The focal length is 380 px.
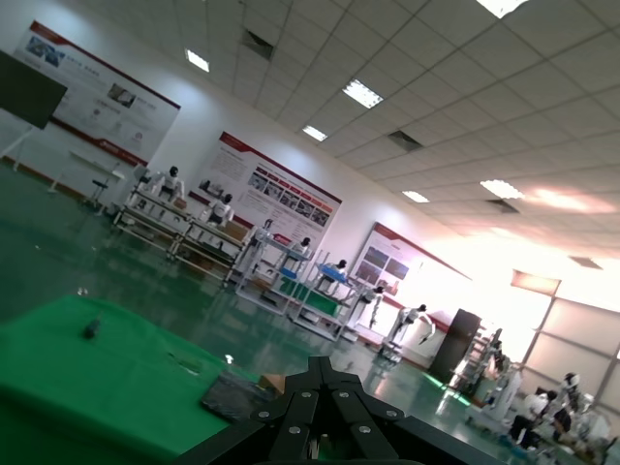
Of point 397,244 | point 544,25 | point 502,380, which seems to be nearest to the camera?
point 544,25

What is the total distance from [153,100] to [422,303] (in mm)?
7016

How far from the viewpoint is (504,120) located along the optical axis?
14.444ft

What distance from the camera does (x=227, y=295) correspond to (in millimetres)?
6089

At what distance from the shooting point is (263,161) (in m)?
7.95

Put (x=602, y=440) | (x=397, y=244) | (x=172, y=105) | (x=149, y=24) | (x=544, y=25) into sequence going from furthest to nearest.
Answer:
(x=397, y=244) → (x=172, y=105) → (x=149, y=24) → (x=602, y=440) → (x=544, y=25)

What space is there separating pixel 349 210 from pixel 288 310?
8.635ft

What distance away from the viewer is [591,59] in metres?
3.11

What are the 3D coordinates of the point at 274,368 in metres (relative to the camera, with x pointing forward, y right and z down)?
(4.073, -0.352, 1.479)

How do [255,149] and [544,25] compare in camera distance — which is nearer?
[544,25]

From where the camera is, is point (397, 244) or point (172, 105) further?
point (397, 244)

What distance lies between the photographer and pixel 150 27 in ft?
22.03

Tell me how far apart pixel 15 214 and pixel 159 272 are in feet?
5.97

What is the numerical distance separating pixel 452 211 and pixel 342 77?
161.84 inches

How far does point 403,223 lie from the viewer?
8.60 m

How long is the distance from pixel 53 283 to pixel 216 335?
1.64 m

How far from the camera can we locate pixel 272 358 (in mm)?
4358

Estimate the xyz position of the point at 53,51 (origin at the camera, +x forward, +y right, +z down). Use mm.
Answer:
(7059, -4766, -3364)

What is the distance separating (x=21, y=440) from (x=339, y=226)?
7704mm

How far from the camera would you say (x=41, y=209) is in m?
5.29

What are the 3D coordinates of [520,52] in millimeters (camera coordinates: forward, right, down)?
(3387, 1922, -1605)

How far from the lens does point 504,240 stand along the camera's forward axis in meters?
8.15

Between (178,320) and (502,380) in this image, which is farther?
(502,380)
